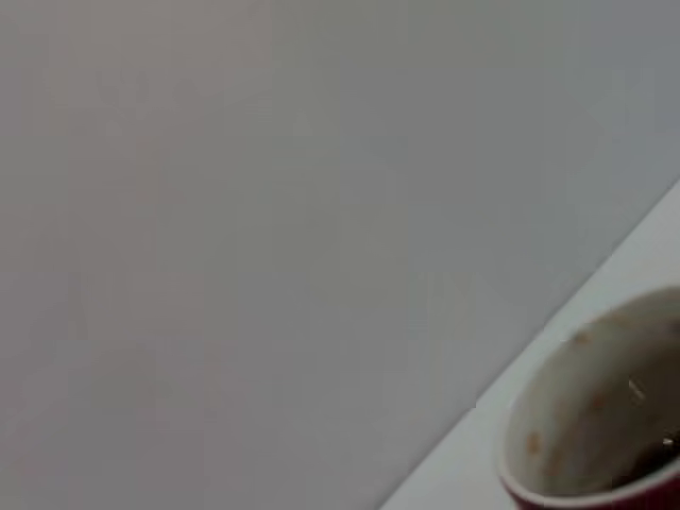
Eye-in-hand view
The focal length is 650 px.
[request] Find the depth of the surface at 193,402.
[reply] Around 393 mm.
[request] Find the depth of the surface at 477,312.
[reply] Around 425 mm.
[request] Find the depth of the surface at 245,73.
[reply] Around 368 mm.
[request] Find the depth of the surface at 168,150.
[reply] Around 371 mm.
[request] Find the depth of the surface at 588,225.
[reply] Around 433 mm.
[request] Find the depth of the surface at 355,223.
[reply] Around 397 mm.
